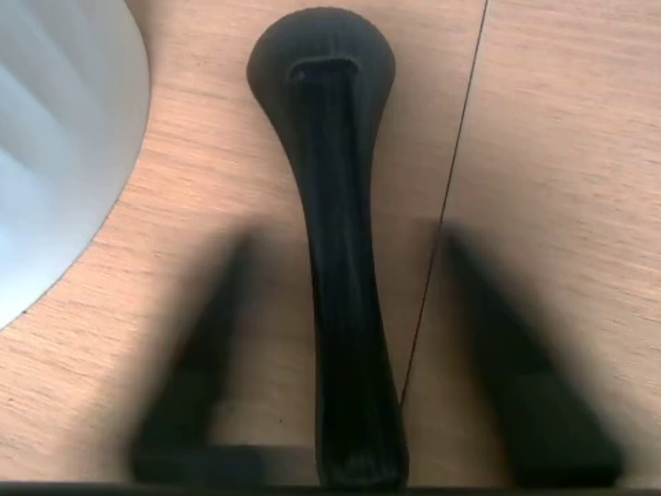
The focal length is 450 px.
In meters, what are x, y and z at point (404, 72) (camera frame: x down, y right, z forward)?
(-0.058, 0.024, 0.149)

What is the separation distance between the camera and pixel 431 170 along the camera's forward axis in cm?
14.2

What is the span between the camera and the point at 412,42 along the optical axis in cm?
15.1

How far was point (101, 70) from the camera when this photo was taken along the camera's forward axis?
13.1 cm

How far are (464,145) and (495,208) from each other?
22mm

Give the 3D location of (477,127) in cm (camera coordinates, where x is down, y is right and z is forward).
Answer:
(-3.8, 4.6, 14.4)

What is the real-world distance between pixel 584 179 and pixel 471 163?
3.3 cm

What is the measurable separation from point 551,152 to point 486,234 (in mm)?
33

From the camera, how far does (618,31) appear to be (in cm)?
14.7

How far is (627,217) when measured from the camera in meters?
0.135

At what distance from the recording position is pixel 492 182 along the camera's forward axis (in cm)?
14.0

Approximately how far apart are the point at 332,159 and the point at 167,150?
61 mm

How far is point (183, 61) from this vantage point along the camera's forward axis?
0.513 ft

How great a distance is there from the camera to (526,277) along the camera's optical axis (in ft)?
0.435

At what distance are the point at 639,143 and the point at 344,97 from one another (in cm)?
9.1

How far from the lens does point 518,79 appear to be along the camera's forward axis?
146mm

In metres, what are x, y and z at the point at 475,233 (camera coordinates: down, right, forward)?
(-0.004, 0.043, 0.137)
